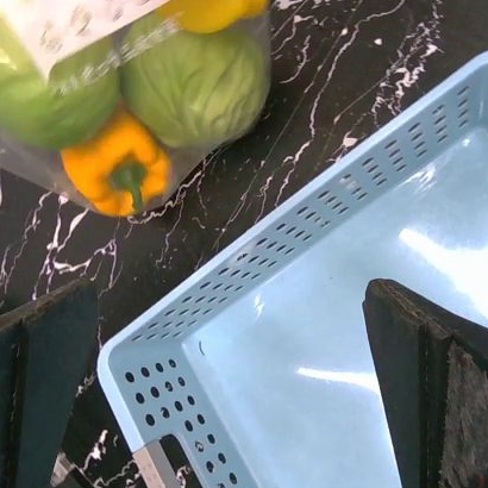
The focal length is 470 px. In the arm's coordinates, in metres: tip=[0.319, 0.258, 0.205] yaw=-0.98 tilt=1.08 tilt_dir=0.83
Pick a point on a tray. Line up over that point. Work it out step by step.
Tray: pixel (465, 202)
Where the gripper would land: (350, 296)
Offset right in the picture ≈ 0.076 m
Offset up in the picture ≈ 0.057 m
Picture right, in the arm's axes = (cos(yaw), sin(yaw)) = (cos(-0.98), sin(-0.98)) = (0.557, -0.830)
Picture up, in the arm's axes = (-sin(yaw), cos(yaw)) = (0.830, 0.557)
Move = offset right × picture right + offset up × picture up = 0.076 × (0.557, -0.830) + 0.057 × (0.830, 0.557) = (0.090, -0.031) m
Target = tip + move = (0.319, 0.258) + (0.090, -0.031) = (0.409, 0.227) m
Distance to move = √(0.090² + (-0.031)²) = 0.095 m
Already lined up (within 0.02 m)? 0.095 ≥ 0.02, so no
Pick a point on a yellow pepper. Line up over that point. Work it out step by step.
Yellow pepper: pixel (119, 169)
Where the gripper would land: (350, 296)
Offset right in the picture ≈ -0.132 m
Offset up in the picture ≈ 0.082 m
Picture right, in the arm's axes = (cos(yaw), sin(yaw)) = (cos(-0.98), sin(-0.98)) = (0.557, -0.830)
Picture up, in the arm's axes = (-sin(yaw), cos(yaw)) = (0.830, 0.557)
Move = offset right × picture right + offset up × picture up = -0.132 × (0.557, -0.830) + 0.082 × (0.830, 0.557) = (-0.005, 0.155) m
Target = tip + move = (0.319, 0.258) + (-0.005, 0.155) = (0.314, 0.413) m
Distance to move = √((-0.005)² + 0.155²) = 0.155 m
Already lined up (within 0.02 m)? 0.155 ≥ 0.02, so no
